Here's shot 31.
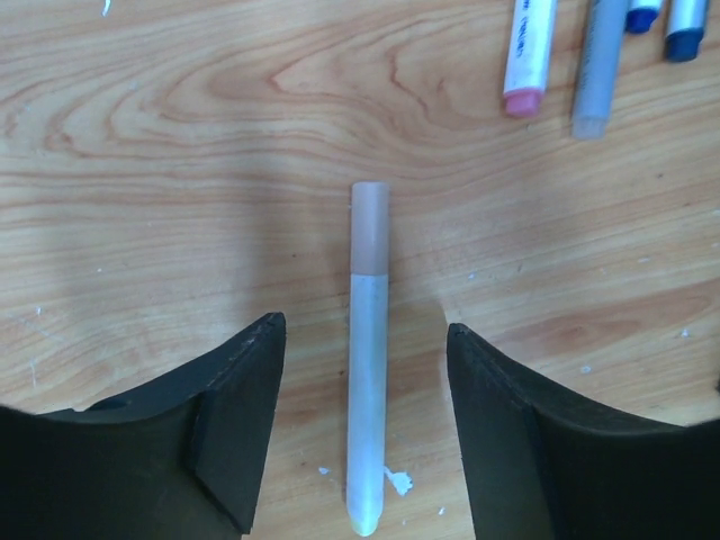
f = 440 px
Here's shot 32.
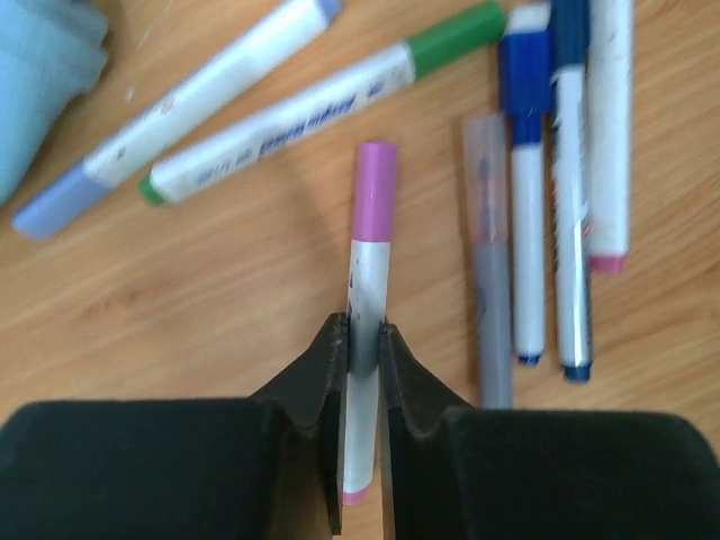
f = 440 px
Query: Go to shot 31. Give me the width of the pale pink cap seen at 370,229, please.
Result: 1.2 centimeters.
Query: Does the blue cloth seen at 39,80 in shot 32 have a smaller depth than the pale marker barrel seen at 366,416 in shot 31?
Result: Yes.
